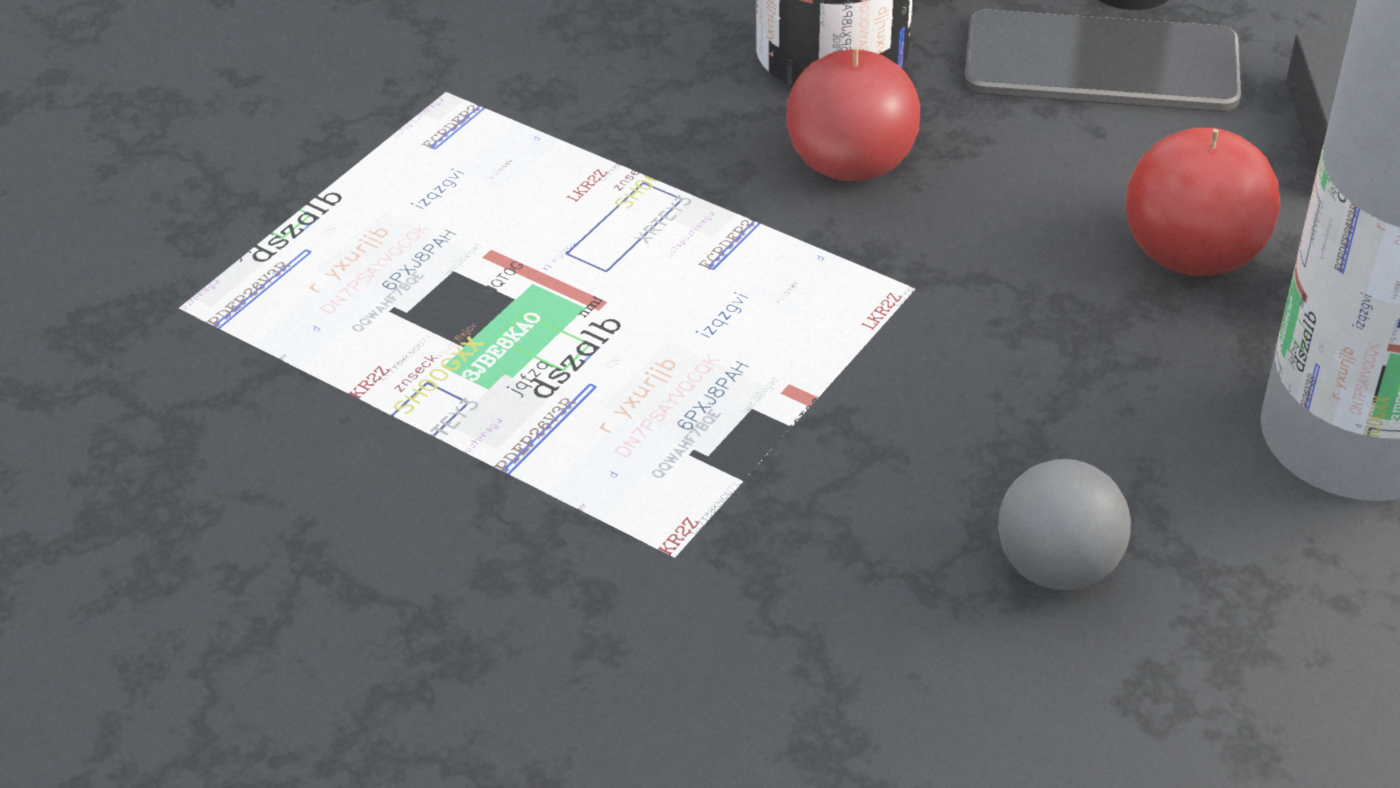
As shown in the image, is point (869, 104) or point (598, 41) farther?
point (598, 41)

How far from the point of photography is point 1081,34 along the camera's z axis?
1.217 meters

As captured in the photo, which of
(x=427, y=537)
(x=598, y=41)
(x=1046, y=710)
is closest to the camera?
(x=1046, y=710)

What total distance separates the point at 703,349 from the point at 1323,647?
0.320 m

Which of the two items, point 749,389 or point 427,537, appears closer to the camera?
point 427,537

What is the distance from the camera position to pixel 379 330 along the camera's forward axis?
1065mm

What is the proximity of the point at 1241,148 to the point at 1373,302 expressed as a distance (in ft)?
0.560

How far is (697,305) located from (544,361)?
83 millimetres

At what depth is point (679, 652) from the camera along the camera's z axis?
920mm

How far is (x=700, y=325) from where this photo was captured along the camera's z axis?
1064 millimetres

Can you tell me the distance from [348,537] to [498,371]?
4.75 inches

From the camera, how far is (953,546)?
96.0cm

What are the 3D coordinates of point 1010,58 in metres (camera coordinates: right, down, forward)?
(0.171, -0.185, 1.202)

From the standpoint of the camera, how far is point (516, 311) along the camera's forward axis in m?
1.073

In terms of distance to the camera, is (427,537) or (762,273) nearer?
(427,537)

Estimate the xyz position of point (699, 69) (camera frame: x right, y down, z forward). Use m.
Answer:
(0.000, -0.180, 1.213)

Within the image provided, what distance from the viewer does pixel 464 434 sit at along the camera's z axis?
101.3cm

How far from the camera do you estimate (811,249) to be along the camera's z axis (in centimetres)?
110.3

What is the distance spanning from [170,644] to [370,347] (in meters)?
0.194

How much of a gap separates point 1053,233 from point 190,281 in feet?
1.429

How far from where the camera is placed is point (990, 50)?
47.53 inches

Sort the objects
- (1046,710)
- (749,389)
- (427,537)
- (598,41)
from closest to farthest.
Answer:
(1046,710) → (427,537) → (749,389) → (598,41)

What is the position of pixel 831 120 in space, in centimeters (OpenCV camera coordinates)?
(6.6, -13.8, 109.8)
